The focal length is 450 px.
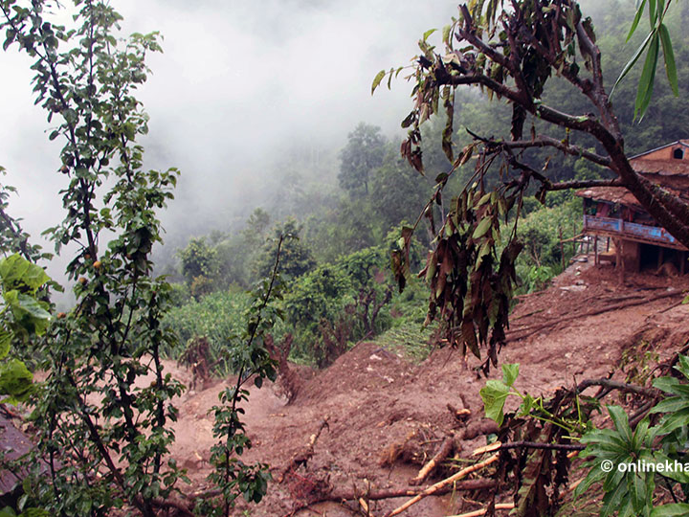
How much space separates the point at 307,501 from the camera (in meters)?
3.17

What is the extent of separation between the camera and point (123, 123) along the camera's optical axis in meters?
2.49

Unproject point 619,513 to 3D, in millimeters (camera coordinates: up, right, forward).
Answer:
(-644, 695, 1110)

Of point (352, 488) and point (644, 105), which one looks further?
point (352, 488)

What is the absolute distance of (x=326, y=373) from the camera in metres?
6.81

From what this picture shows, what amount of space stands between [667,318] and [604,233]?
260 centimetres

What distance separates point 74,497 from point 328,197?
132 ft

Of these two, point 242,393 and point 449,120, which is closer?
point 449,120

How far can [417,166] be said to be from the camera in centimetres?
168

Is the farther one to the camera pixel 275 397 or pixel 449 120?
pixel 275 397

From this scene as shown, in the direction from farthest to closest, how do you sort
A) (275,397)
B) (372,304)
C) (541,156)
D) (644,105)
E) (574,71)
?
(541,156), (372,304), (275,397), (574,71), (644,105)

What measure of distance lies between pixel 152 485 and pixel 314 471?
1627 mm

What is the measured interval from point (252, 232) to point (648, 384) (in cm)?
2279

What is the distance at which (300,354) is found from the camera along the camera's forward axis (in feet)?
29.9

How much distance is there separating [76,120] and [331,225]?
2101cm

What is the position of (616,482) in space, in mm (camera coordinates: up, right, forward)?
(-578, 705, 1137)

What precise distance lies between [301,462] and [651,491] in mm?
2846

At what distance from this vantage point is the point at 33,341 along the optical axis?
2.30m

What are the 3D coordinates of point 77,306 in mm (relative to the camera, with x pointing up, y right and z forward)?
(-236, -1302, 2305)

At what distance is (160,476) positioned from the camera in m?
2.46

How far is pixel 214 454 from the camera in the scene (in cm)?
239

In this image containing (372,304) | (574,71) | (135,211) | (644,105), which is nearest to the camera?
(644,105)

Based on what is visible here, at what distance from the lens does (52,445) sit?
2336 mm
